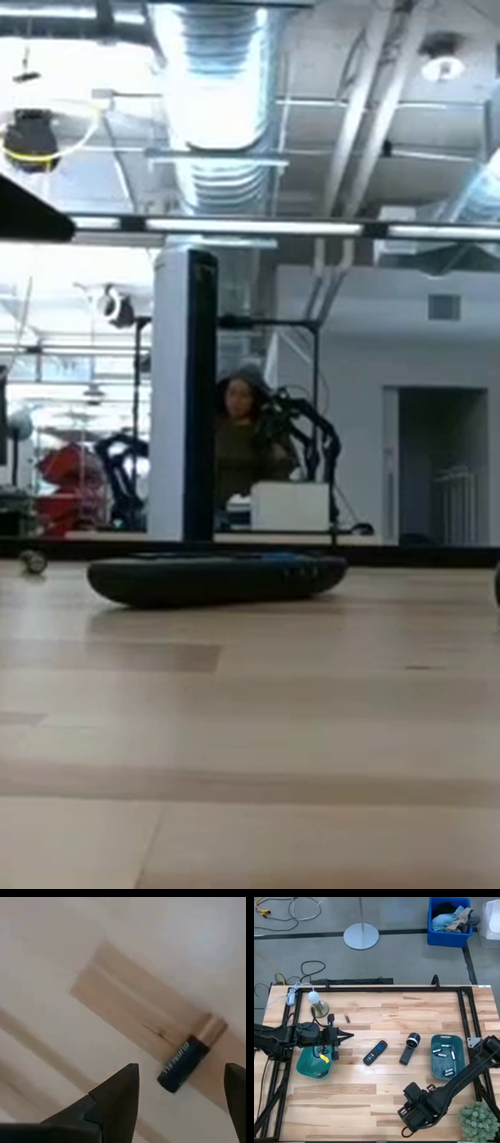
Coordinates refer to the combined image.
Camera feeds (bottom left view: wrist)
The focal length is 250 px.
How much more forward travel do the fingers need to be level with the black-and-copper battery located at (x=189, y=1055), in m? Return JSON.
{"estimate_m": 0.025}
